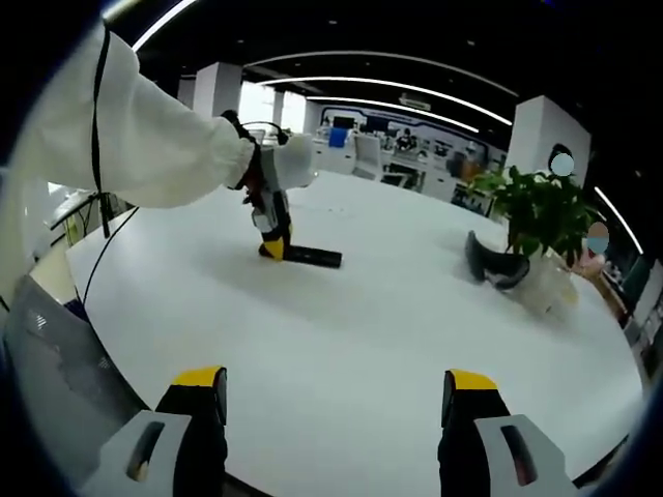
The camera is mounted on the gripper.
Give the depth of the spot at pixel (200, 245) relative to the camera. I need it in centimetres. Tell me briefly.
The spot at pixel (200, 245) sits 39 cm from the camera.
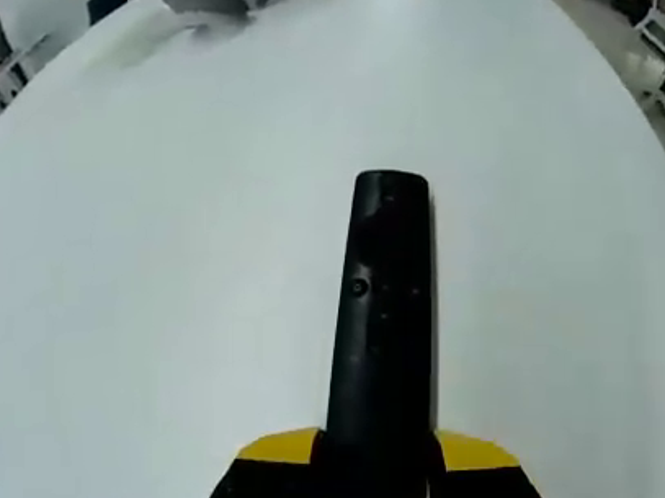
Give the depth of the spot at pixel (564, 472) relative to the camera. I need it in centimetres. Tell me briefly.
The spot at pixel (564, 472) sits 10 cm from the camera.
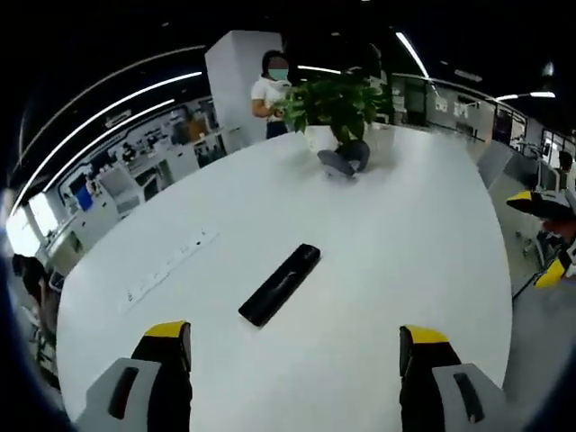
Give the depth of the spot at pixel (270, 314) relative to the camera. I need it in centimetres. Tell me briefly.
The spot at pixel (270, 314) sits 23 cm from the camera.
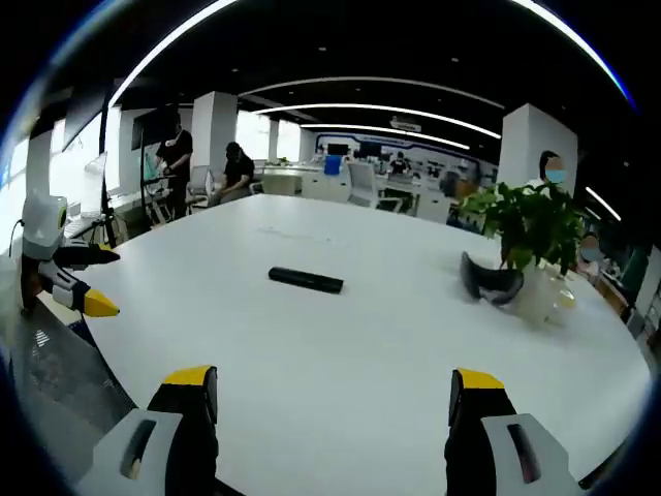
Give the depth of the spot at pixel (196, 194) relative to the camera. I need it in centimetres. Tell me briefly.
The spot at pixel (196, 194) sits 245 cm from the camera.
